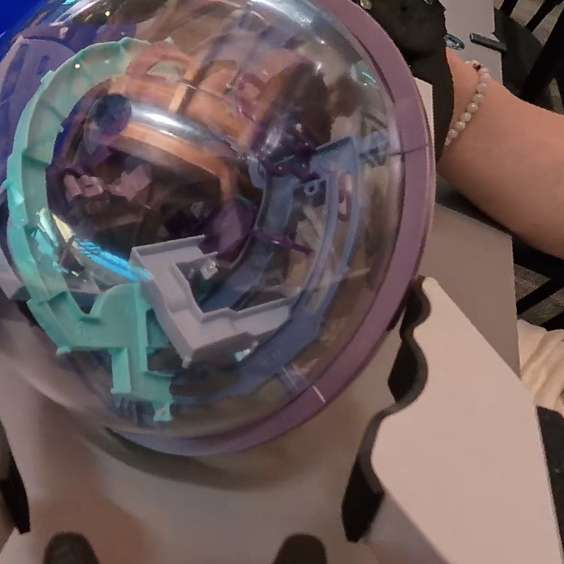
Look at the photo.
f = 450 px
Between the maze ball @ x=191, y=191 and the small shiny bead @ x=211, y=265, how far is it in mm? Leave out the unit. -> 19
What is the distance between the camera and the maze ball @ x=191, y=191 in mm? Leave out the unit. -> 110
Let me check the distance from pixel x=358, y=239 to pixel x=496, y=505. Answer in mm. Leave out the unit. -> 67
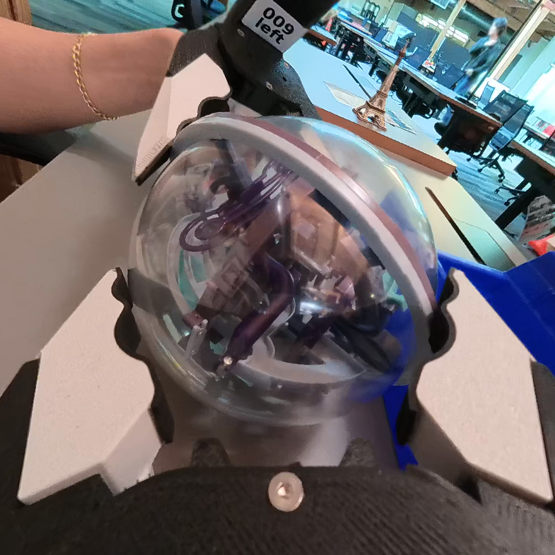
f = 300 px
Between the small tower model @ x=384, y=92 and pixel x=160, y=22, how far is it in mm? Leave out the unit. -> 4461
What is the distance between the camera and pixel x=160, y=22 in mm? Leave out the unit. -> 3852
Let me check the distance from pixel x=275, y=183 to pixel x=90, y=14. Answer in mm. Leave out the unit. -> 4342
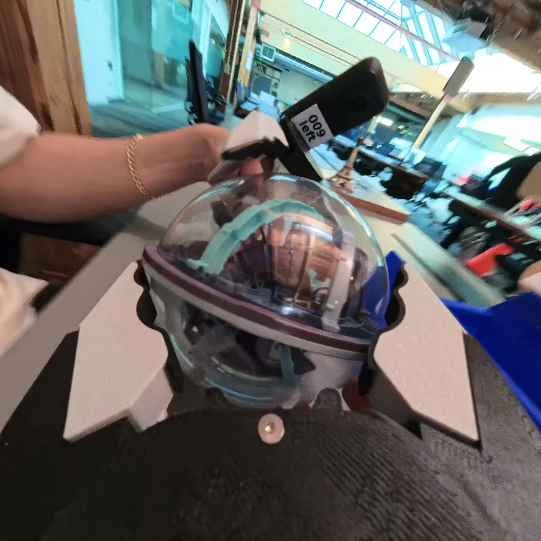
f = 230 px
Between pixel x=536, y=182 and pixel x=414, y=266, how far is it in mm? Leave out the unit. -> 1708
What is the distance between the camera and pixel x=115, y=383 in mm? Leave out the unit. -> 62
Let me check the distance from pixel x=155, y=53 to pixel x=86, y=312. Answer in mm. Leave out the unit. -> 5976
